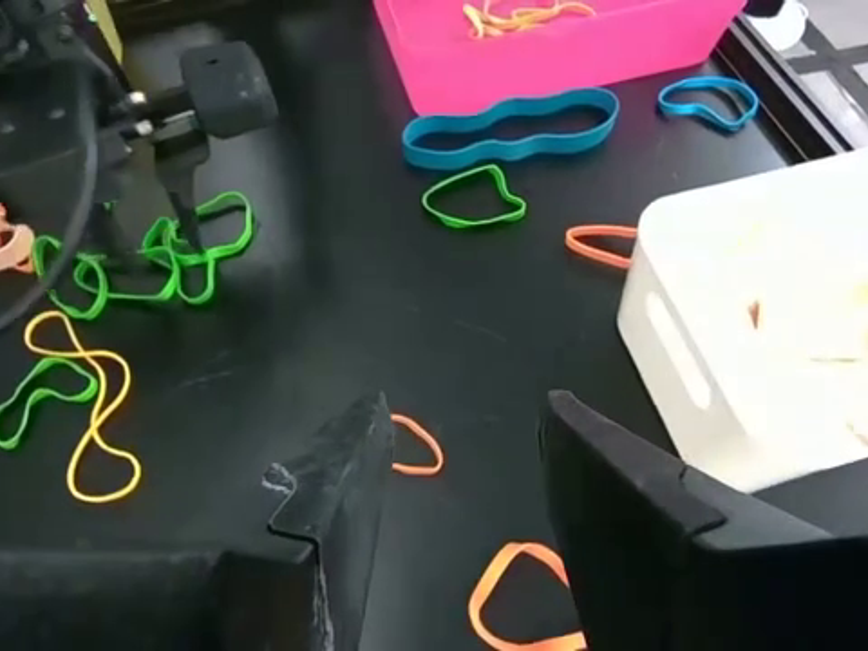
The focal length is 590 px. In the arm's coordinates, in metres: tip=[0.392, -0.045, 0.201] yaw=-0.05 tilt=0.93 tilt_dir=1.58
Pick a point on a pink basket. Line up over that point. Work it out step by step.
Pink basket: at (646, 37)
Spot straight below the gripper: (472, 587)
Offset right in the picture ~ 0.139 m
Offset up in the picture ~ 0.347 m
Picture right, in the arm's axes = (cos(yaw), sin(yaw)) = (cos(-0.05), sin(-0.05)) = (0.999, -0.050)
Picture up, in the arm's axes = (-sin(yaw), cos(yaw)) = (0.050, 0.999)
Move = offset right * picture right + offset up * picture up = 0.139 * (0.999, -0.050) + 0.347 * (0.050, 0.999) = (0.156, 0.340) m
New position = tip + move = (0.392, -0.045) + (0.156, 0.340) = (0.548, 0.295) m
Length of the move = sqrt(0.156**2 + 0.340**2) = 0.374 m
Lined up before the move (within 0.02 m)? 0.374 >= 0.02, so no
